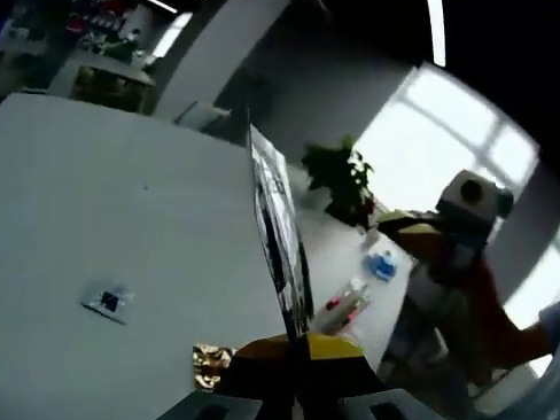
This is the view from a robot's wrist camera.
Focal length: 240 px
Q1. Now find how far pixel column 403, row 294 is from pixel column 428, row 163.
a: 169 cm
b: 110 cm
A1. a

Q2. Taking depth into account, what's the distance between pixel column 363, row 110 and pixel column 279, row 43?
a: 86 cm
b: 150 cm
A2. b

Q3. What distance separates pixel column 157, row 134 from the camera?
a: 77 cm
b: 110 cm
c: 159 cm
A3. a

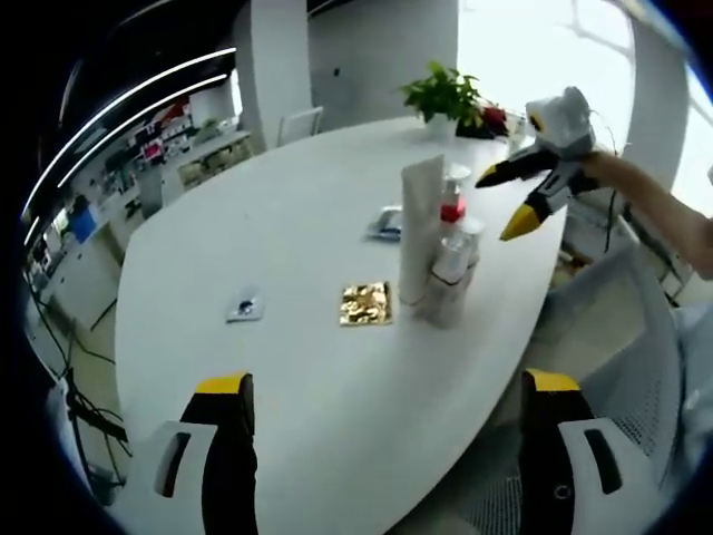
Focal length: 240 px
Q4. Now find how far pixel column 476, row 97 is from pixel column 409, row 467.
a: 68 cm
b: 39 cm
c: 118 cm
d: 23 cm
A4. c

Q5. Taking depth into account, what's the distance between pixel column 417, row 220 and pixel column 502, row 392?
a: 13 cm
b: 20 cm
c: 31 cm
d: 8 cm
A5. b

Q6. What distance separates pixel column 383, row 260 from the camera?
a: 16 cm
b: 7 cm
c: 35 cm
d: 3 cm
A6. c

